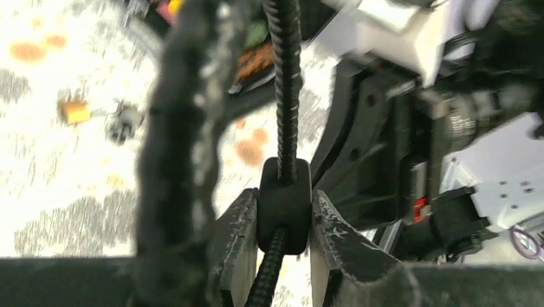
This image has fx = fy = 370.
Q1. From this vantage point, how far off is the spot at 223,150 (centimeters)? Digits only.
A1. 54.3

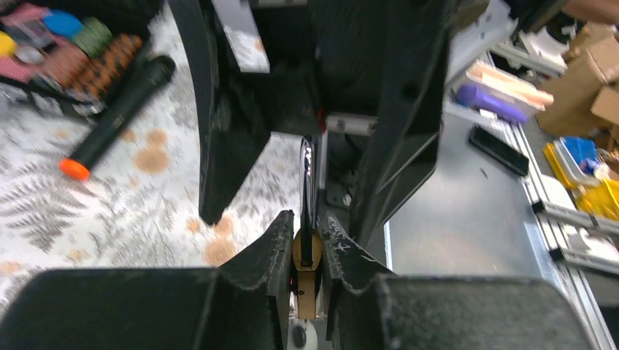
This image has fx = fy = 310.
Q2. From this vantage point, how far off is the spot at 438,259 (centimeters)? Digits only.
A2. 53.5

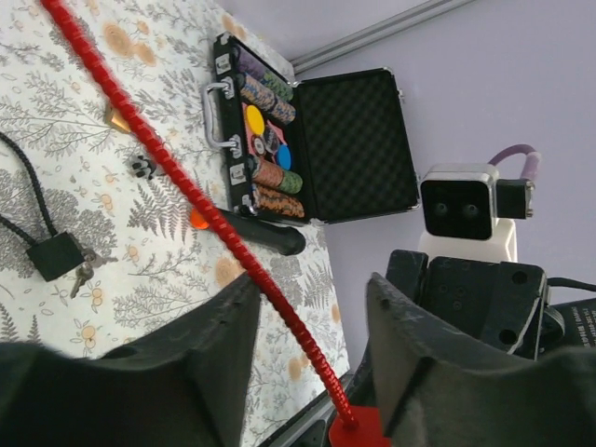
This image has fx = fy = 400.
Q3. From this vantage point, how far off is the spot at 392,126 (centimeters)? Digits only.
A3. 79.4

